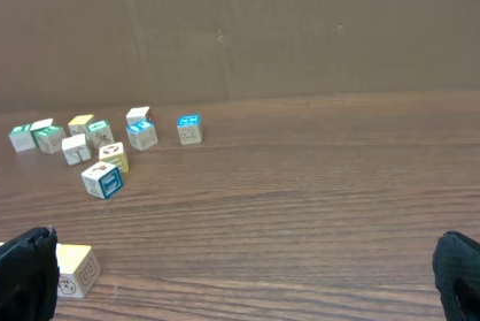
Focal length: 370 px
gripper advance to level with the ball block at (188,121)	40.3 centimetres
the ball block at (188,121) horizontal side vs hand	Left
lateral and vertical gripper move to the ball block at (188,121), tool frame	Left 9.8 centimetres, down 16.0 centimetres
